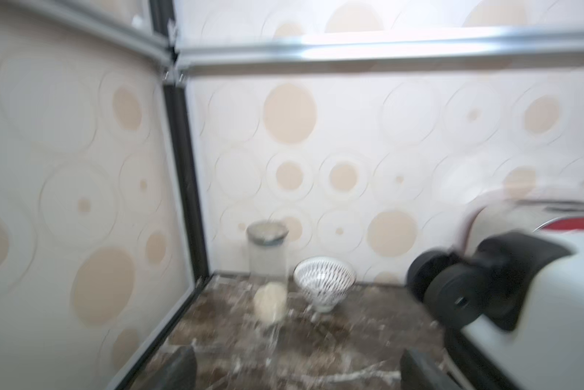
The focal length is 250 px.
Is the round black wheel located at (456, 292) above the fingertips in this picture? yes
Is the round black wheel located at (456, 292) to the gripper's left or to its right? right
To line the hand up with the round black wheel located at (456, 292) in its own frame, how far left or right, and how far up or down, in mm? right by 135 millimeters / down by 59 millimeters
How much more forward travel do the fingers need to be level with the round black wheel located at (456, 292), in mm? around 99 millimeters
